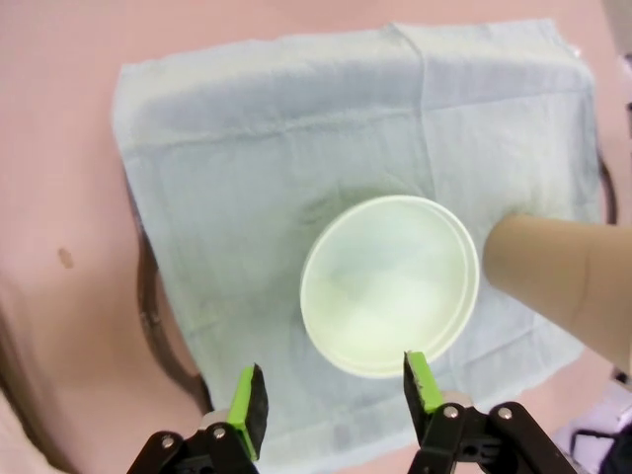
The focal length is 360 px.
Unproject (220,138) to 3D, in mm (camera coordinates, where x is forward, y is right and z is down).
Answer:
(213, -55, -66)

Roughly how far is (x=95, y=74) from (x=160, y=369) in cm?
21.2

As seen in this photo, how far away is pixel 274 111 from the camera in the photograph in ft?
0.708

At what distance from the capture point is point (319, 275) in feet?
0.724

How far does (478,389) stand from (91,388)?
0.334 meters

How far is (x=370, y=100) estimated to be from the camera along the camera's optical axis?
23.1 centimetres

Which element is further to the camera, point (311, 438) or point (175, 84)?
point (311, 438)

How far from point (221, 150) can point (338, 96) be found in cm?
8.4

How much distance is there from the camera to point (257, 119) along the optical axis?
0.706 feet

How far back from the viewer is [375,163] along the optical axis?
0.806 feet

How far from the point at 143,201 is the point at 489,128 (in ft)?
0.873

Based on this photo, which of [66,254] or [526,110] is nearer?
[66,254]

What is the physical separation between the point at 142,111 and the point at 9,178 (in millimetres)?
109

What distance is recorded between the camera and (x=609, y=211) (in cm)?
31.2

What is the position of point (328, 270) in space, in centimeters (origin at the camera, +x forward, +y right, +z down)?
(22.2, 1.2, 1.6)

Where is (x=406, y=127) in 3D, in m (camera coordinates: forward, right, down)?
(0.246, 0.071, -0.085)

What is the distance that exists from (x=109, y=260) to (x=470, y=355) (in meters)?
0.300

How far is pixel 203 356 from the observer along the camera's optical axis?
0.796ft

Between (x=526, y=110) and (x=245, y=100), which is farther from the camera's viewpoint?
(x=526, y=110)

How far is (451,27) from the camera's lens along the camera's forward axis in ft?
0.803

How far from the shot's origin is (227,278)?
0.235m
